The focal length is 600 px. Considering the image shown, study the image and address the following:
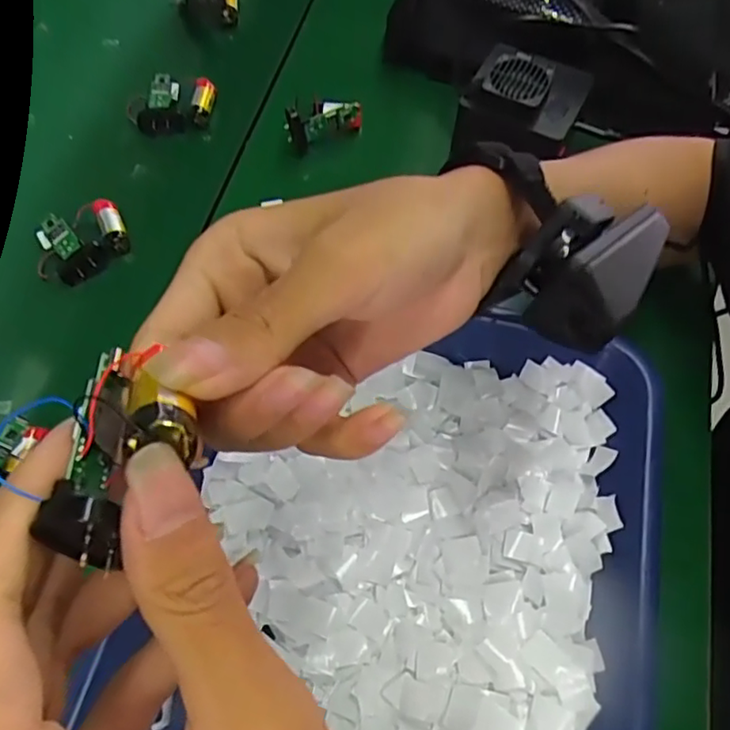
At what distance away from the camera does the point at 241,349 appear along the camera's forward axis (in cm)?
15.1

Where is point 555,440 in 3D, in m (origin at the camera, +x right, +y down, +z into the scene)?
(0.107, 0.043, 0.341)

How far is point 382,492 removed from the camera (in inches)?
12.62

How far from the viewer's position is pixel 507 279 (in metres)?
0.22

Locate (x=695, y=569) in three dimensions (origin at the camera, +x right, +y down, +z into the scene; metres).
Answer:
(0.177, 0.110, 0.325)

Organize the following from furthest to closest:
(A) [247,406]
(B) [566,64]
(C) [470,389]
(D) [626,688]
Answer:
(B) [566,64], (C) [470,389], (D) [626,688], (A) [247,406]

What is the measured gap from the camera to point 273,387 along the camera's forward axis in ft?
0.51

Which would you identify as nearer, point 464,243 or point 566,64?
point 464,243

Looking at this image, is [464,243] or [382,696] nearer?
[464,243]

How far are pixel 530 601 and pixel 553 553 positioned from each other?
0.102 feet

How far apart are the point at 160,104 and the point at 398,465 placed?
323mm

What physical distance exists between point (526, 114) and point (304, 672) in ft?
1.18

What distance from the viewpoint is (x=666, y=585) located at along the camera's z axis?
1.055 ft

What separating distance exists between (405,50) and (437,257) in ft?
1.18

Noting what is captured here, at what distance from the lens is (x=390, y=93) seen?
0.53 metres

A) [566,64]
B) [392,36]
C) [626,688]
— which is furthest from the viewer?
[392,36]

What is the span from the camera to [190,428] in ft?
0.45

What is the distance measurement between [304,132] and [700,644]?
1.308ft

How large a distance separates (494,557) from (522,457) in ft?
0.19

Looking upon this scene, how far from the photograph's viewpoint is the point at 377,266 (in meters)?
0.17

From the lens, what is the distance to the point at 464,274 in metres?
0.21

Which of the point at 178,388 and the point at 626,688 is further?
the point at 626,688

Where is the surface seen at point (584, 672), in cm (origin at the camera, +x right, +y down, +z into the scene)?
(10.3, 14.4, 28.4)
